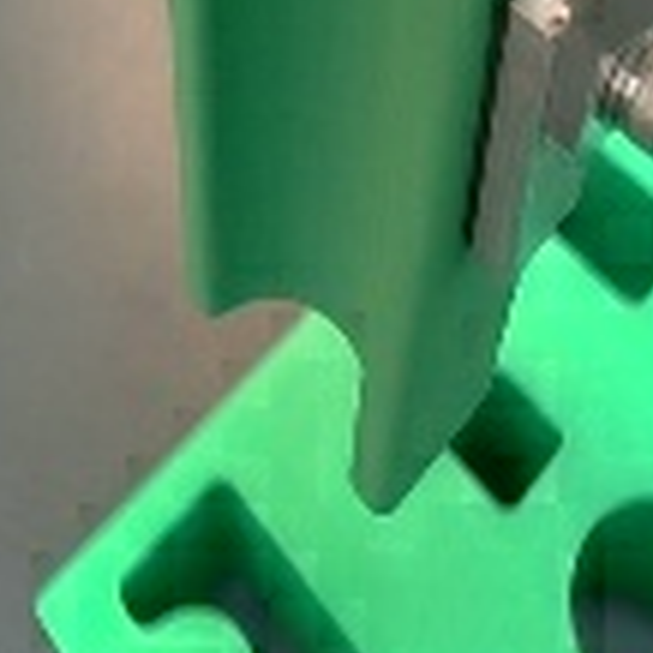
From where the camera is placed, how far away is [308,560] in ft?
0.82

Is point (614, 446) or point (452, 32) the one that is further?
point (614, 446)

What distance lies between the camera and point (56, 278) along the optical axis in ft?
1.15

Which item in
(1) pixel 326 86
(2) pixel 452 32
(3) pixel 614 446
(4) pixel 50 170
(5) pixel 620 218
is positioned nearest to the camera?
(2) pixel 452 32

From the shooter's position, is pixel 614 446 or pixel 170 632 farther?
pixel 614 446

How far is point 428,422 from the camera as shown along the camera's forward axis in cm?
16.1

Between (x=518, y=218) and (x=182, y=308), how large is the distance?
236 millimetres

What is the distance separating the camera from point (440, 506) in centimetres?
25.8

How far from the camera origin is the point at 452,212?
12.7 centimetres

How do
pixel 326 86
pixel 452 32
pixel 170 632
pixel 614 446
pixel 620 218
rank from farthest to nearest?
pixel 620 218 > pixel 614 446 > pixel 170 632 > pixel 326 86 > pixel 452 32

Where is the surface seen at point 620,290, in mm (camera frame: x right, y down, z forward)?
(105, -10, 338)

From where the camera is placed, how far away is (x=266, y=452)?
264 millimetres

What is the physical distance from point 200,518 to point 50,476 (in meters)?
0.08

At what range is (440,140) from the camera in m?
0.12

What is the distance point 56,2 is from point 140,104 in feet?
0.21

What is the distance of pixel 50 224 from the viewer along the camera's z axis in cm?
36.0

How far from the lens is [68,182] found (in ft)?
1.21

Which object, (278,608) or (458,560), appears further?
(278,608)

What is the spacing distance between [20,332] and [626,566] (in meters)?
0.21

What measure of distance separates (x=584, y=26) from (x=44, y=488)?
0.827 feet

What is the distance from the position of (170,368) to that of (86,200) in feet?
0.23

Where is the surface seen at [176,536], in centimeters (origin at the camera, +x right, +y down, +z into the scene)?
(-4.1, 4.3, 25.9)

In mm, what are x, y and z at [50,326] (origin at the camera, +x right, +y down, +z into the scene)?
(-101, 0, 340)
